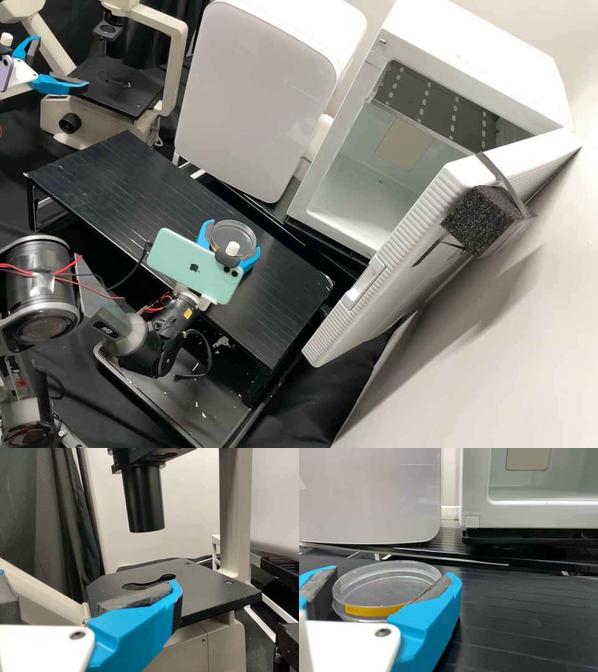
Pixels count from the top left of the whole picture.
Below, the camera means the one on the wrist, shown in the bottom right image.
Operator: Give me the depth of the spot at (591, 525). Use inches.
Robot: 11
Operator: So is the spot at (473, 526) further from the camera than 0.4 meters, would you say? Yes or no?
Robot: No
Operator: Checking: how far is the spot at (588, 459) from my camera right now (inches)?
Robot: 18
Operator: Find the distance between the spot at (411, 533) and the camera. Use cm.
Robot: 33
